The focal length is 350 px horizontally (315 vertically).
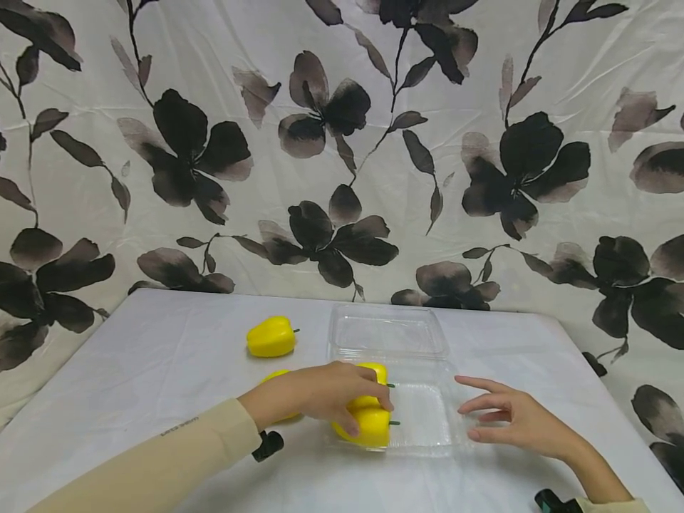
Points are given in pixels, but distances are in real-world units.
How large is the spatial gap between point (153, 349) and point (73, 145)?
0.42m

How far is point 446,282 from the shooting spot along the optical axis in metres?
0.78

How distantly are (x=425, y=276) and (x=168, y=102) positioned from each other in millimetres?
616

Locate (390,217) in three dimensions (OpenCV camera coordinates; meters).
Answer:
(0.095, -0.085, 0.674)

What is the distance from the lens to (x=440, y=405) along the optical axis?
595 millimetres

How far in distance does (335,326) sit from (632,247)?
559mm

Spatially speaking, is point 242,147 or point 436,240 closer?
point 242,147

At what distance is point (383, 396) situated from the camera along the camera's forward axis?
473mm

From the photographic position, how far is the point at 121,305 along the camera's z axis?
0.80 metres

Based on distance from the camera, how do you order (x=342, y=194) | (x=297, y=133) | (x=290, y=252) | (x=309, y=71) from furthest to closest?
(x=290, y=252)
(x=342, y=194)
(x=297, y=133)
(x=309, y=71)

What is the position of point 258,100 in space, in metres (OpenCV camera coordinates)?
(-0.137, -0.287, 0.574)

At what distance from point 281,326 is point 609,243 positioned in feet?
2.04

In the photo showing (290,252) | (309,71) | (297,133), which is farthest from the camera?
(290,252)

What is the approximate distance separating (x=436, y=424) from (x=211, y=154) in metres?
0.65

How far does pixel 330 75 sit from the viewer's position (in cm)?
52.4

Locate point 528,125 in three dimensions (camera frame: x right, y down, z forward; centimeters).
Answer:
(29.6, -23.1, 54.2)

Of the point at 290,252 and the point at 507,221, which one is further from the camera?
the point at 290,252

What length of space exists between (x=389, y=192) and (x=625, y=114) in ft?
1.23

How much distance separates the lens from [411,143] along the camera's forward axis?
1.943ft

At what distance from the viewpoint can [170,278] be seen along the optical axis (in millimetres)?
825

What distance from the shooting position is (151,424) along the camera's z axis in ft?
1.83

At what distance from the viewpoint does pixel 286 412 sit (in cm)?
39.7

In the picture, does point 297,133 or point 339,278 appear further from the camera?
point 339,278
